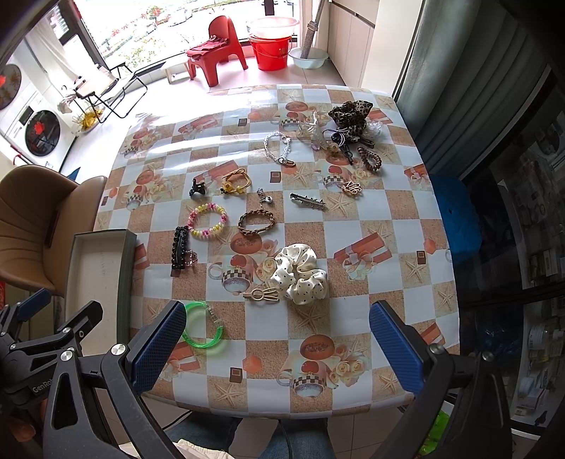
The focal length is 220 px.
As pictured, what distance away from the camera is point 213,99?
46.7 centimetres

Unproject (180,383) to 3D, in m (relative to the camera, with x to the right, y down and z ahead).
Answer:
(-0.162, 0.238, 0.280)

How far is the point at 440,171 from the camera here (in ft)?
1.80

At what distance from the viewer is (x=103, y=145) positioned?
1265 millimetres

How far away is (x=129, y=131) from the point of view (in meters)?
0.47

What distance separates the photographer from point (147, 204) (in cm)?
39.1

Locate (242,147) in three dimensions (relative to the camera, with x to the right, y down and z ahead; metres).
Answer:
(-0.072, -0.193, 0.416)

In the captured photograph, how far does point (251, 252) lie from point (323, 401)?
0.882 feet

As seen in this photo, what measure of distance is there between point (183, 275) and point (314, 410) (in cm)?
31.0

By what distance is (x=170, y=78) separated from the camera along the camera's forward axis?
1.41m

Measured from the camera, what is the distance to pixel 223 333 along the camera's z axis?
310 millimetres

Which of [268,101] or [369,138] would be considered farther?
[268,101]

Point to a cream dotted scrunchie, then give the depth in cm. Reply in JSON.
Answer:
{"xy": [300, 273], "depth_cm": 30.9}

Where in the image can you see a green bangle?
[204,331]

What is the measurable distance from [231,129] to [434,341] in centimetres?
59.0

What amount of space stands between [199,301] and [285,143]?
13.42 inches

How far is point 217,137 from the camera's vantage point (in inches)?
16.98

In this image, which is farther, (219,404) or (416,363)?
(219,404)

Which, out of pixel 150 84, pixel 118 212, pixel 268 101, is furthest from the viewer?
pixel 150 84

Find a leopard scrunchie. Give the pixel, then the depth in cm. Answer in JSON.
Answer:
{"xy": [350, 115], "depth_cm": 37.9}
